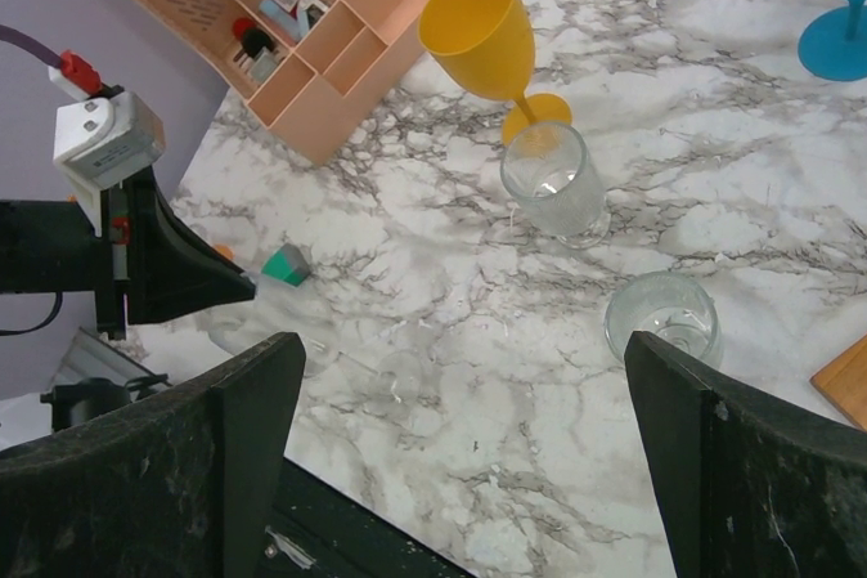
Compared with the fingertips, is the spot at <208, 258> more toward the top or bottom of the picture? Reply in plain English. The spot at <208, 258> is nearer the top of the picture than the fingertips.
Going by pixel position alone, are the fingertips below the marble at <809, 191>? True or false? True.
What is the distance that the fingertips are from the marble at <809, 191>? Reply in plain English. The distance separating the marble at <809, 191> from the fingertips is 40.1 cm.
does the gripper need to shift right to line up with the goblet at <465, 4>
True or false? False.
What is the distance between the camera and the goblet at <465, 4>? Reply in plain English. The goblet at <465, 4> is at a depth of 45.9 cm.
